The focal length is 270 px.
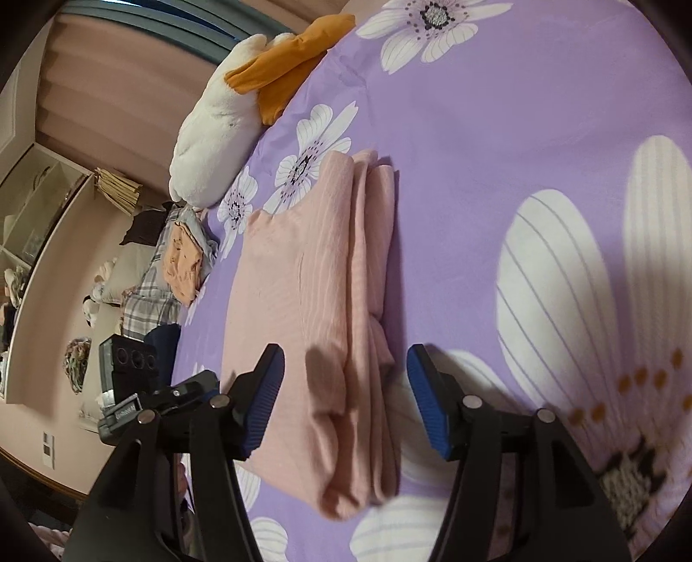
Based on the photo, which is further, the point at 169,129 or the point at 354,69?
the point at 169,129

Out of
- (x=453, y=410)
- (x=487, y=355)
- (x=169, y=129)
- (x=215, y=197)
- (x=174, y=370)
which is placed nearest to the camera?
(x=453, y=410)

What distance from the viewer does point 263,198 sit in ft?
1.621

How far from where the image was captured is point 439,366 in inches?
4.38

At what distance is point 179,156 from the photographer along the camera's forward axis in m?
0.510

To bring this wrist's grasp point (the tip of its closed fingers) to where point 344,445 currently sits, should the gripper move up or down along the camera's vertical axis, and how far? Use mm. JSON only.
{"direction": "down", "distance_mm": 41}

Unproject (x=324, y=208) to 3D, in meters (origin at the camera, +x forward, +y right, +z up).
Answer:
(0.162, -0.015, 0.047)

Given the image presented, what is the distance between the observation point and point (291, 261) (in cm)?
19.0

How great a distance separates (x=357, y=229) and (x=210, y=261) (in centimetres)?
67.4

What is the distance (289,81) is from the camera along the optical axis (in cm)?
40.2

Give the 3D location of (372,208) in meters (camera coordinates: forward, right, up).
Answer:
(0.170, 0.016, 0.049)

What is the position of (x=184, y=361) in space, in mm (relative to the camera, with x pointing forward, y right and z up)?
(621, -458, -222)

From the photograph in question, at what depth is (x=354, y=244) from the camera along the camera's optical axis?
0.152 metres

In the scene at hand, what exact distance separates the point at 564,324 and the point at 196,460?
127mm

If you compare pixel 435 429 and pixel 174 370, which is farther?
pixel 174 370

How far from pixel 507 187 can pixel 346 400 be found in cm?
13.3

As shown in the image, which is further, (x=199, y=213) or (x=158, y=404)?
(x=199, y=213)

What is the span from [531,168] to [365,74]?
0.350m

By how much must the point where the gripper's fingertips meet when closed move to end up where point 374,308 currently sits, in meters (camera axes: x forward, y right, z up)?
(0.016, 0.014, 0.023)

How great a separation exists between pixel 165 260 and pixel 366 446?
917 mm

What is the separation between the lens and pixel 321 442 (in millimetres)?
107

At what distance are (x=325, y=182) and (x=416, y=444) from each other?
16.4cm

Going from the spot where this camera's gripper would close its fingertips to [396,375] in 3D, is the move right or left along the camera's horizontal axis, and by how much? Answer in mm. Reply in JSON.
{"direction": "right", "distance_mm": 24}

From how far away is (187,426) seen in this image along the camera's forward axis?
0.067m

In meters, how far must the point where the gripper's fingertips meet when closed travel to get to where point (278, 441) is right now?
0.070

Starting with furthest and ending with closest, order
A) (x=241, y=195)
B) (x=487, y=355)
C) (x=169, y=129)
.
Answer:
(x=169, y=129)
(x=241, y=195)
(x=487, y=355)

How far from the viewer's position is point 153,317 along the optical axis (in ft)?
3.217
